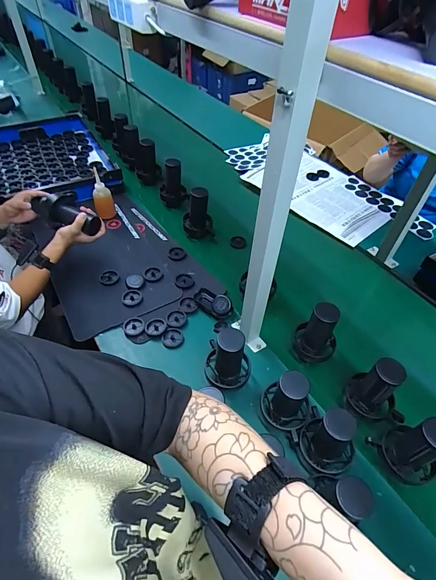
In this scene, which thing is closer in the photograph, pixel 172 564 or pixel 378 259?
pixel 172 564

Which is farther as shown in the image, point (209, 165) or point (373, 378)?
point (209, 165)

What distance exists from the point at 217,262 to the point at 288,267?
1.035 feet

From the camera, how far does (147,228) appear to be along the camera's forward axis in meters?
1.10

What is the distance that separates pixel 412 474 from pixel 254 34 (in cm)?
77.3

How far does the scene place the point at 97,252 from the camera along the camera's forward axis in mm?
1014

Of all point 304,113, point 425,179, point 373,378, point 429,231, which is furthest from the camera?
point 429,231

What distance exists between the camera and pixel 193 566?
12.79 inches

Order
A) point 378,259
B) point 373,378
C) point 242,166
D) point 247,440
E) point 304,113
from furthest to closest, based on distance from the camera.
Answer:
1. point 242,166
2. point 378,259
3. point 373,378
4. point 304,113
5. point 247,440

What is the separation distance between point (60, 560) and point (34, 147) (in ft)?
5.39

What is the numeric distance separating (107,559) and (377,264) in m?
1.06

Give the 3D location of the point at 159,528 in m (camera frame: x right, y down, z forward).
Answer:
(-0.049, 0.202, 0.276)

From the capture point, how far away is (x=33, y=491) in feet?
0.63

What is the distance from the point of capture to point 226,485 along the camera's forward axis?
0.852 ft

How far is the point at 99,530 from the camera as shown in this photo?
0.22 m

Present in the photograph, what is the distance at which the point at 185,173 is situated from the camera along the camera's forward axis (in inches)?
66.61

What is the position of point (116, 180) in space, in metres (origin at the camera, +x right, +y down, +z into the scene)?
(-0.375, -0.405, 1.212)

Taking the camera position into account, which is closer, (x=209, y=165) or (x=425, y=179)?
(x=425, y=179)

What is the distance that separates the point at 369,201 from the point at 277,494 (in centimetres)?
127.9

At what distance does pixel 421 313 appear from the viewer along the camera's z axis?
982 mm

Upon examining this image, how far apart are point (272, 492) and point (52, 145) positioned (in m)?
1.65

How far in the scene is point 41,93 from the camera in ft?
6.32

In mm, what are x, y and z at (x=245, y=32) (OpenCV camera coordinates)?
(40, -371, 470)
